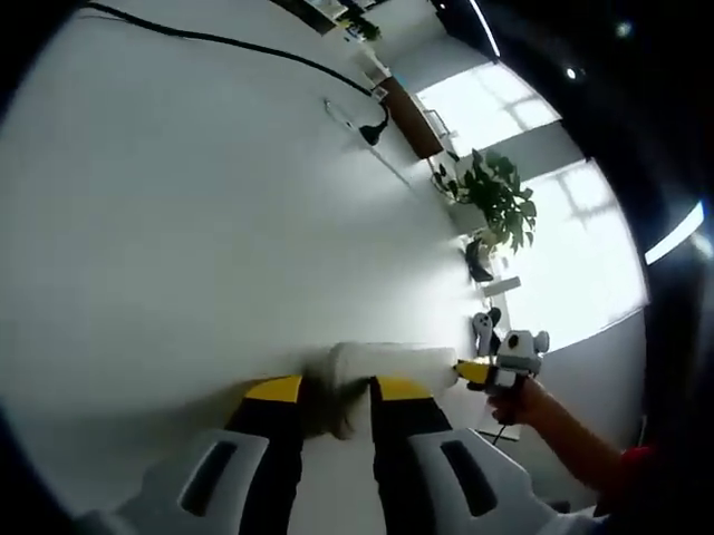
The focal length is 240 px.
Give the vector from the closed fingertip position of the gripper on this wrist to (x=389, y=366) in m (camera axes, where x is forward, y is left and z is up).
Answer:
(0.019, -0.030, -0.013)

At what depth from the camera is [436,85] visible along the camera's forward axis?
9.963 ft

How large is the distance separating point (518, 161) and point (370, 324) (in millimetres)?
3040

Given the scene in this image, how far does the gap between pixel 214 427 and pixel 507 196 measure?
0.963 metres

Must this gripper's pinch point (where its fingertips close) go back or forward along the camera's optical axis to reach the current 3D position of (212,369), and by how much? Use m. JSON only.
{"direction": "back", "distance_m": 0.037}

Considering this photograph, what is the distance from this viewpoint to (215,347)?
92 mm

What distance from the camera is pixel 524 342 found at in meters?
0.276

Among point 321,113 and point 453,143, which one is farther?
point 453,143

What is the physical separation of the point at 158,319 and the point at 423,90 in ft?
15.396

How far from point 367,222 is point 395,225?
7.8 cm

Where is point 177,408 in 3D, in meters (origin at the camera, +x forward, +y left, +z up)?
(0.066, 0.072, -0.059)

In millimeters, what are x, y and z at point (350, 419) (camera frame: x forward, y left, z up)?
(111, -1, -83)

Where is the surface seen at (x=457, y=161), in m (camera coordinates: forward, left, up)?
(0.722, -0.397, 0.392)

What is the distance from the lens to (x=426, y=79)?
312.3 centimetres

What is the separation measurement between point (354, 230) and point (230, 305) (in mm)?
142

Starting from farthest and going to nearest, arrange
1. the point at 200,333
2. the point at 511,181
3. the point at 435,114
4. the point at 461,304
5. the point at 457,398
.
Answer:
1. the point at 435,114
2. the point at 511,181
3. the point at 461,304
4. the point at 457,398
5. the point at 200,333

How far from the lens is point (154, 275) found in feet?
0.254

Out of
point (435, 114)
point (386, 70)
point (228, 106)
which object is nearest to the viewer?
point (228, 106)

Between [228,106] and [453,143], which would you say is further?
[453,143]

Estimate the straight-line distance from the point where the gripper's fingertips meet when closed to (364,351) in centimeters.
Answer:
1.3

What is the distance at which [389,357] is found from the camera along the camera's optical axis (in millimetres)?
145

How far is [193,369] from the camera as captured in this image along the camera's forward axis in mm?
80

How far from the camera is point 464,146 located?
8.588 feet

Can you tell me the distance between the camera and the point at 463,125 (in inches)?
104.59

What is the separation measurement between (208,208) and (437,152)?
77.0cm

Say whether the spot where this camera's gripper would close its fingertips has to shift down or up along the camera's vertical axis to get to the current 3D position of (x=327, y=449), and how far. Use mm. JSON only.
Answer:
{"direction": "down", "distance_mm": 63}

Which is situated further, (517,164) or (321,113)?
(517,164)
